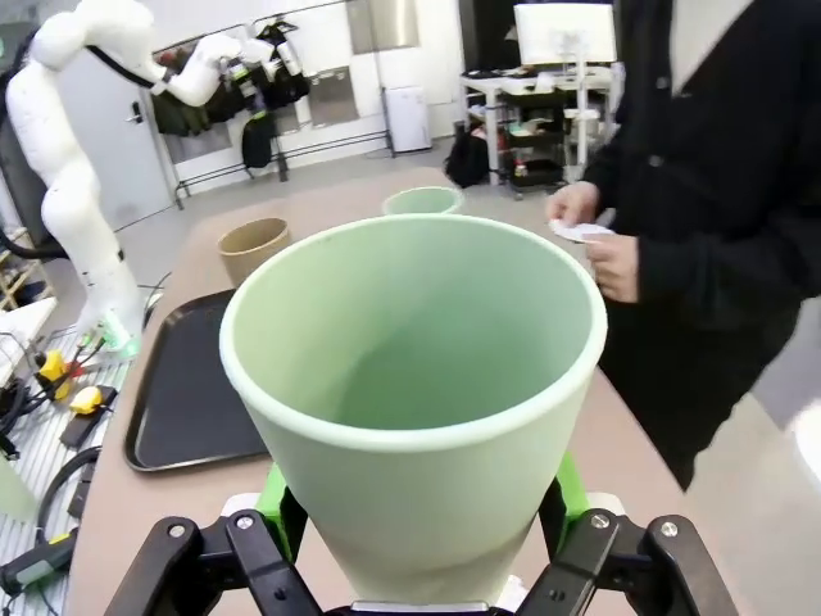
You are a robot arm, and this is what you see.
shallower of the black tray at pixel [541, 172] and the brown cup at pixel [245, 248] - the brown cup
